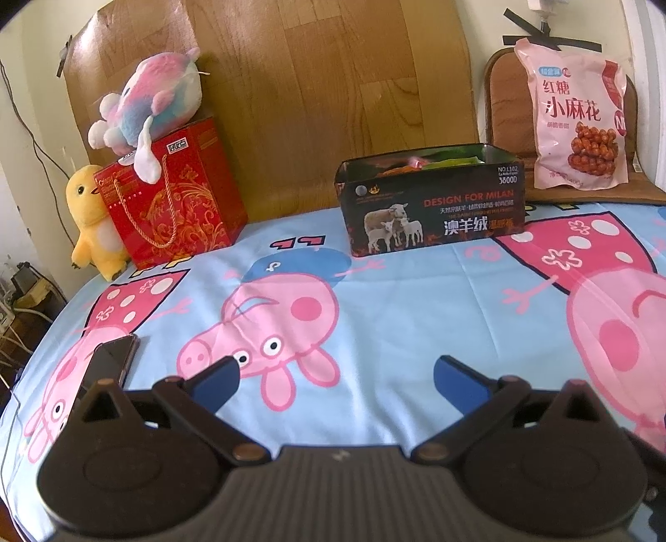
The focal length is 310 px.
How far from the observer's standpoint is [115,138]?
0.336 metres

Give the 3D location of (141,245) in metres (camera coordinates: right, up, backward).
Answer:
(-0.342, 0.070, -0.449)

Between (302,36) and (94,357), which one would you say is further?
(302,36)

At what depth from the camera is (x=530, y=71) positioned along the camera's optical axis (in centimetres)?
30.2

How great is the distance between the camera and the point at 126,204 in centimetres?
40.3

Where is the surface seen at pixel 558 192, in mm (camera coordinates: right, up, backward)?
(322, 139, -361)

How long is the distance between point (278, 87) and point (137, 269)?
1.311 ft

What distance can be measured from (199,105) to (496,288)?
47.7cm

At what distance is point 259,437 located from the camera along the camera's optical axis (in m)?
0.186

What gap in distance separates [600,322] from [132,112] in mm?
569

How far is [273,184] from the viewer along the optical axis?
511 millimetres

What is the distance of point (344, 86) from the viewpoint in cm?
40.5

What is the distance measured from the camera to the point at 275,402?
207mm

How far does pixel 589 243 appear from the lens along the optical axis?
0.861ft

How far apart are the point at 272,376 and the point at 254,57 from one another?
0.461 meters

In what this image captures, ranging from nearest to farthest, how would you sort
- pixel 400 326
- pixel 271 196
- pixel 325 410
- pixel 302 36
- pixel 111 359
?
pixel 325 410 → pixel 400 326 → pixel 111 359 → pixel 302 36 → pixel 271 196

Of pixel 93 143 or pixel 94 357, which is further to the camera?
pixel 93 143

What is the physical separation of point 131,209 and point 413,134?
18.79 inches

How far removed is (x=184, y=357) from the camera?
0.265 metres

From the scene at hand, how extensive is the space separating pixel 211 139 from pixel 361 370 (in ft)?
1.348

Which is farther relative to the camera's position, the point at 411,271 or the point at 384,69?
the point at 384,69

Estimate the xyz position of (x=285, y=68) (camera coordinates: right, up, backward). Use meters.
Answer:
(-0.086, 0.337, -0.389)

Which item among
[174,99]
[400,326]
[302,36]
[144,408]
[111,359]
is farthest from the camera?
[302,36]
